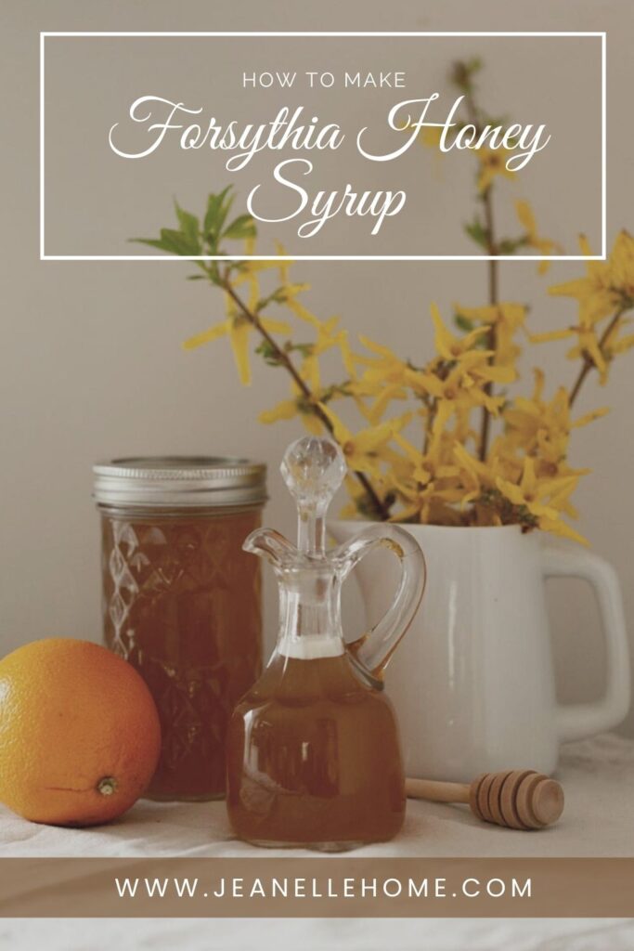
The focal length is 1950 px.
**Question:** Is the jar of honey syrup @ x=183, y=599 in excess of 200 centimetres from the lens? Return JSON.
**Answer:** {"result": false}

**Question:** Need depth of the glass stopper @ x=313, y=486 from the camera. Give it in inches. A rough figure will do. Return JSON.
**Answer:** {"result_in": 29}

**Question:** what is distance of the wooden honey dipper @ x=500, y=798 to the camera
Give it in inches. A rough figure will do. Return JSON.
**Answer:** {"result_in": 29}

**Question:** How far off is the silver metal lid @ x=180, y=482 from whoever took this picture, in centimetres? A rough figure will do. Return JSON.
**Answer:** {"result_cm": 78}

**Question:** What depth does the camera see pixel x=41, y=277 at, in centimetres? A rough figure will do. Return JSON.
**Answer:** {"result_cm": 90}

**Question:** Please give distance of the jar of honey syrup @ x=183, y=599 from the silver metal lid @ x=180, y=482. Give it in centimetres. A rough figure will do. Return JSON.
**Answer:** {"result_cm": 5}

